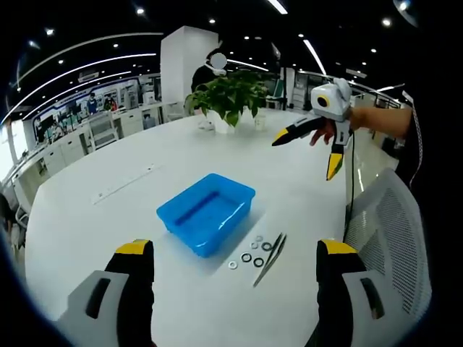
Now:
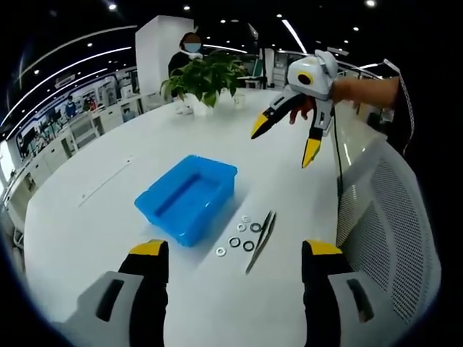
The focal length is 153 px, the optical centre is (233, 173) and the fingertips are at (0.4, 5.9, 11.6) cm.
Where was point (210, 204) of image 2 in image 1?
[228, 221]
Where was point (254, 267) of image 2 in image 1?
[262, 281]
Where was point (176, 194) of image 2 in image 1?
[196, 208]
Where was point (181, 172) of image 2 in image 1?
[202, 188]
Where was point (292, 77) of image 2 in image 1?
[313, 101]
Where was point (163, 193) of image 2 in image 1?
[184, 205]
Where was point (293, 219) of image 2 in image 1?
[302, 241]
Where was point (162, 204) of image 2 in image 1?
[182, 215]
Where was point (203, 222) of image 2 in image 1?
[219, 236]
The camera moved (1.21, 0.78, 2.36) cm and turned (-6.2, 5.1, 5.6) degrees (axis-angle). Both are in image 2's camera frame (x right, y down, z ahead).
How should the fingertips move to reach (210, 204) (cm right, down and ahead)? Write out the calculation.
Match in image 1: (228, 221)
Lens distortion: small
Without the rotation = (228, 221) rotated by (6.2, -5.1, -5.6) degrees = (218, 204)
Shift in x = 218 − 210 = 8 px, too small to triangulate
Depth by eye ≈ 23.1 cm
Right of the camera = (x − centre x) × depth ÷ focal length = (210 − 233) × 23.1 ÷ 153 = -3.5 cm
Down from the camera = (y − centre y) × depth ÷ focal length = (204 − 173) × 23.1 ÷ 153 = 4.7 cm
Offset = (right, down, depth) − fingertips = (-3.5, 4.7, 23.1) − (0.4, 5.9, 11.6) = (-3.9, -1.2, 11.5) cm
Is that point where the fingertips would close? no
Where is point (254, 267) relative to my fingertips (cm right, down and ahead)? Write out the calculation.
Match in image 1: (262, 281)
Lens distortion: too large to triangulate
Depth by eye ≈ 18.8 cm
Right of the camera ≈ 2.9 cm
Down from the camera ≈ 13.4 cm
Offset = (right, down, depth) − fingertips = (2.9, 13.4, 18.8) − (0.4, 5.9, 11.6) = (2.5, 7.5, 7.2) cm
Is that point where the fingertips would close? no
